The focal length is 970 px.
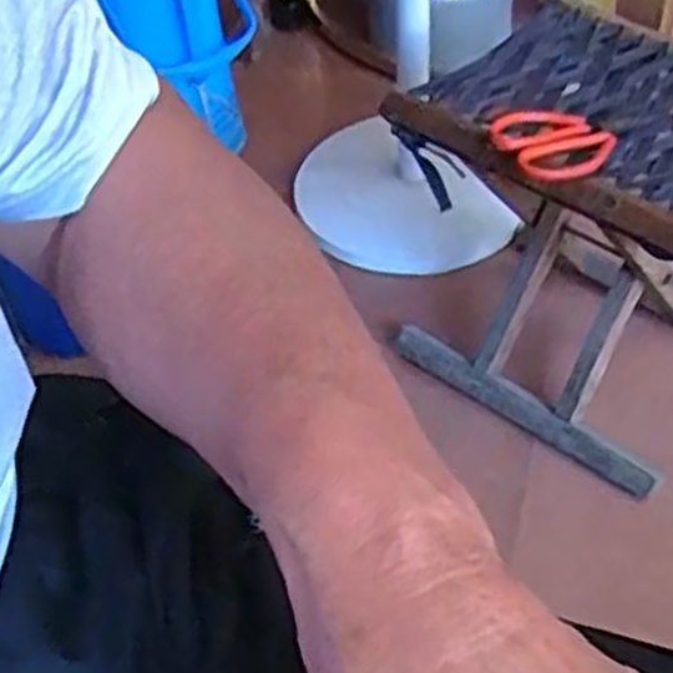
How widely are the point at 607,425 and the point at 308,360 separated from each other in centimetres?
78.1

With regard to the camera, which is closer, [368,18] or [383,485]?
[383,485]

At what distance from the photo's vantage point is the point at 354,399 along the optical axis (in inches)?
10.14

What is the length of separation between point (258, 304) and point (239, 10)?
0.972m

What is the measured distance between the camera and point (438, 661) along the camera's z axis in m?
0.200

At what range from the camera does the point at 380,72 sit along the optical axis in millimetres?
1414

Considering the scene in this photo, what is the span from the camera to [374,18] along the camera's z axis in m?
1.400

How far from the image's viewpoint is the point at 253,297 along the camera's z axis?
296 mm

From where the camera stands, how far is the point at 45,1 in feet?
1.023

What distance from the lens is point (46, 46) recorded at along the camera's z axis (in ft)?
1.035

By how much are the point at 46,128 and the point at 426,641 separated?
214 millimetres

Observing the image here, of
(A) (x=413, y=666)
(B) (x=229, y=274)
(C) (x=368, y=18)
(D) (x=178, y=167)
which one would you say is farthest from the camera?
(C) (x=368, y=18)

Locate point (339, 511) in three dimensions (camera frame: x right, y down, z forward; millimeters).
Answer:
(1, 41, 227)

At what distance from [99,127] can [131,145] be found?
16mm

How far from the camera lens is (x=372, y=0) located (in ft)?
4.581

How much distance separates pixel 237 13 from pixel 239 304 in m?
0.968

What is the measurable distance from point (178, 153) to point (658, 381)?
79.5 cm

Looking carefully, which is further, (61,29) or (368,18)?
(368,18)

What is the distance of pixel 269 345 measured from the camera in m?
0.278

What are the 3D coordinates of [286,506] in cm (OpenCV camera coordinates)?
(-1.2, 4.2, 23.5)

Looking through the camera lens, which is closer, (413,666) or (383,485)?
(413,666)

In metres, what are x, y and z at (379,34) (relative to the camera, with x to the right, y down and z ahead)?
(0.061, -0.420, 1.392)

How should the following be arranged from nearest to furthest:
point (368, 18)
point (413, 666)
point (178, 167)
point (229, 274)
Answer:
point (413, 666)
point (229, 274)
point (178, 167)
point (368, 18)
